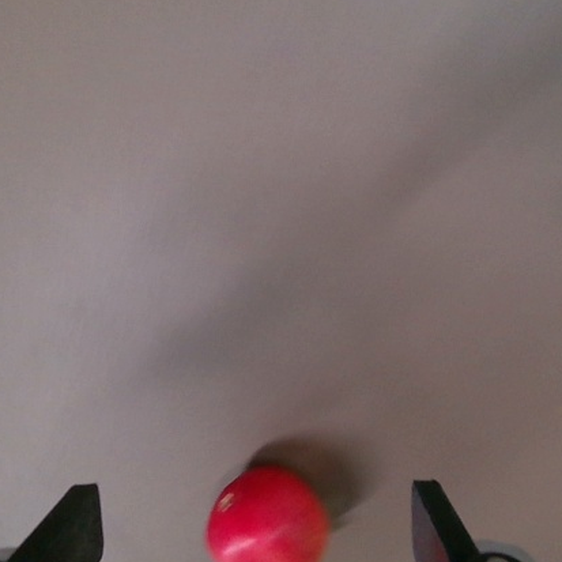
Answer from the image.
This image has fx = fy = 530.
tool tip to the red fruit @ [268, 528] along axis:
0.14 meters
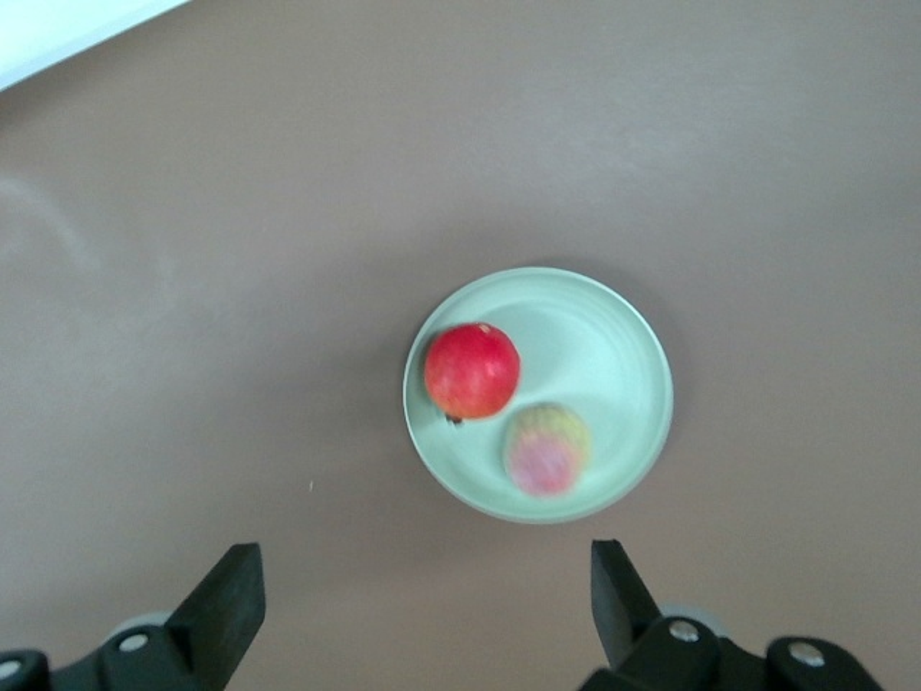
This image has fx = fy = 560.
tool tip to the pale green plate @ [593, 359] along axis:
0.32 meters
